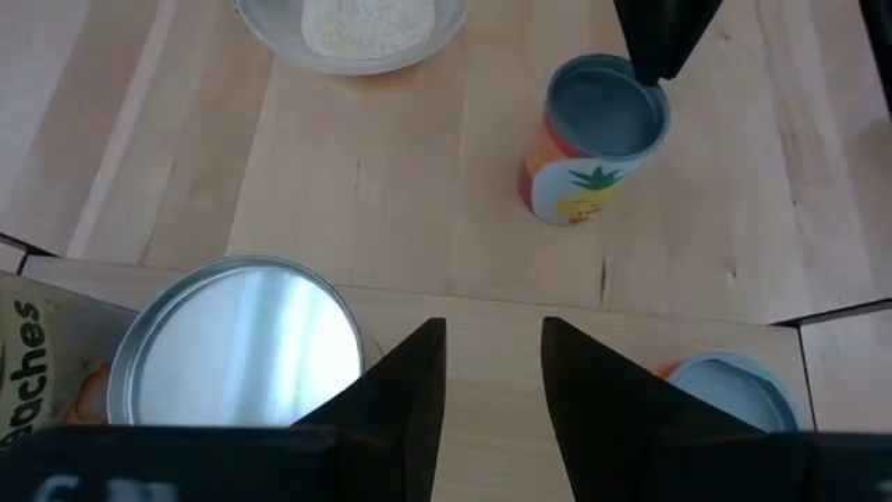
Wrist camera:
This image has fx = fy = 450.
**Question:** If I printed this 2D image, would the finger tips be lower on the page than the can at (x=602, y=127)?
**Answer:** yes

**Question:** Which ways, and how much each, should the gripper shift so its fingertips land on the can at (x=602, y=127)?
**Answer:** right: 6.6 centimeters, up: 3.9 centimeters, forward: 13.9 centimeters

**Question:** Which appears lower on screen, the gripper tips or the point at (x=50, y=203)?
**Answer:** the gripper tips

